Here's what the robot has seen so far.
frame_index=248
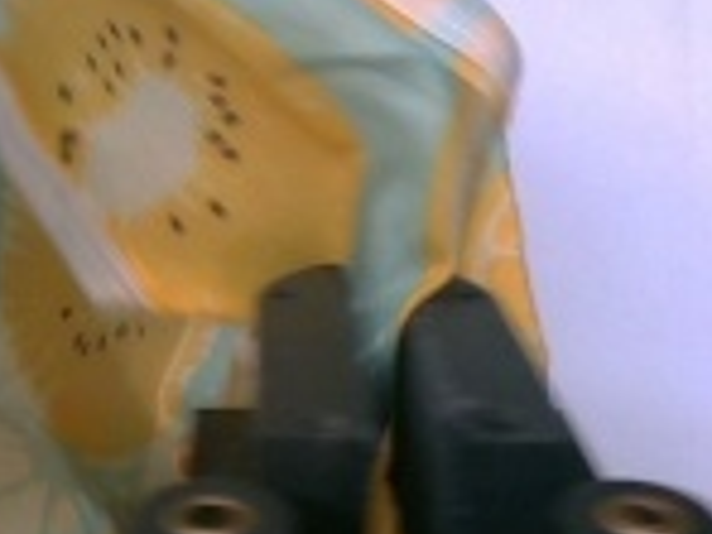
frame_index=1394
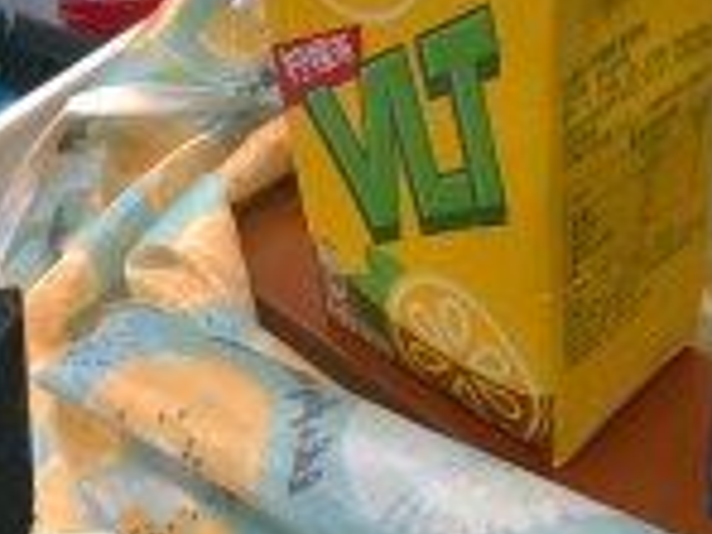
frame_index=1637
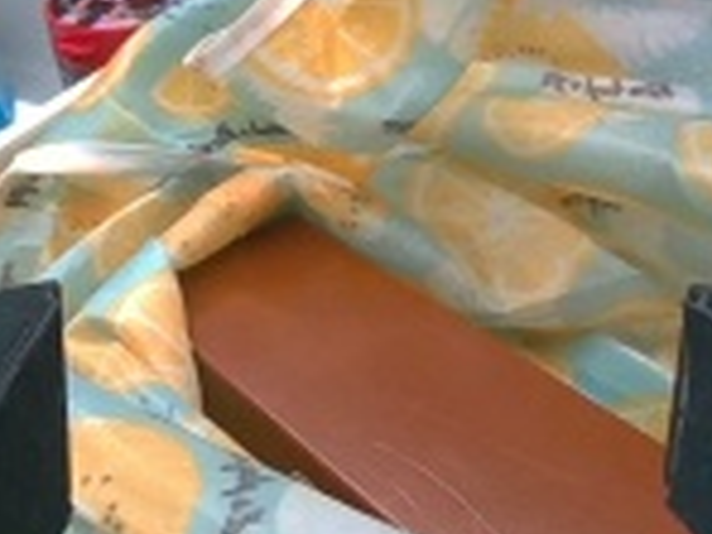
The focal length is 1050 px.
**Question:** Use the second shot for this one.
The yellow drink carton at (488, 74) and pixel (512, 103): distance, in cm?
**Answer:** 0.5 cm.

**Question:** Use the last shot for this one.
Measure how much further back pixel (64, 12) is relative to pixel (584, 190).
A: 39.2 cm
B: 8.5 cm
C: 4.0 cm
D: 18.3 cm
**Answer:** B

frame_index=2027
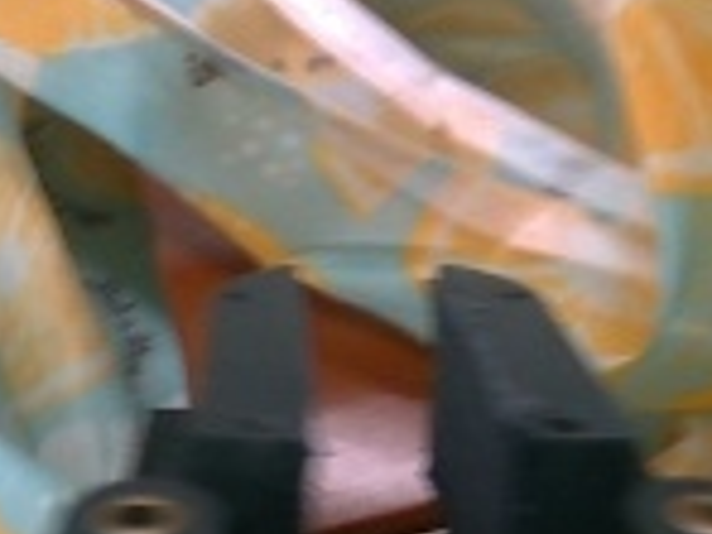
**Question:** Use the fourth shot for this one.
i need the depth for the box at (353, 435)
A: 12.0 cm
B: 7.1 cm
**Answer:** A

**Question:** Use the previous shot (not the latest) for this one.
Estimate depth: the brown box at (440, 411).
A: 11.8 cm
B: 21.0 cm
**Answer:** B

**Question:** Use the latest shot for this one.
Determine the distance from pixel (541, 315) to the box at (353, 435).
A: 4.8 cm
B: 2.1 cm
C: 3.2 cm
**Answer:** C

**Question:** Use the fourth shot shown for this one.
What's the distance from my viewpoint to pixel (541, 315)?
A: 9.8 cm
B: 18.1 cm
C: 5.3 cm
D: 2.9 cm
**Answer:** A

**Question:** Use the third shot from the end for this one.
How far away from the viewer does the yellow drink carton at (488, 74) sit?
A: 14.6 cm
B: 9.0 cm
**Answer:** A

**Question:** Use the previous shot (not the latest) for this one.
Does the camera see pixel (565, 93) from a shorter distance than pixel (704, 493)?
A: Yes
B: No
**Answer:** B

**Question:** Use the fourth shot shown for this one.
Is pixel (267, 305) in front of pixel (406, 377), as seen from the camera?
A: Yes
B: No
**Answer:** A

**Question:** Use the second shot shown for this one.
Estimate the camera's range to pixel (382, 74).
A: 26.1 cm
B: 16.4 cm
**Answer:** B

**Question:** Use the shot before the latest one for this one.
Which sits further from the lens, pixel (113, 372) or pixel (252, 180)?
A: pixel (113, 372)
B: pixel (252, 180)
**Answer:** B

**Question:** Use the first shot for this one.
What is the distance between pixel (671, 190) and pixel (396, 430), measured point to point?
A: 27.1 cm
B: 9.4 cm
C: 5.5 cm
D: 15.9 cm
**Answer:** D

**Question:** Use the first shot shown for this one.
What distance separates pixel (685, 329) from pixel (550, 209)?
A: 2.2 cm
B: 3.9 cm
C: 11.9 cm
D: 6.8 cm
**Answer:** B

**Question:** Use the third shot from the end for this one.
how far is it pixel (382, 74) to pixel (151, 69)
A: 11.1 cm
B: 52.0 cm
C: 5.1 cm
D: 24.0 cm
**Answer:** A

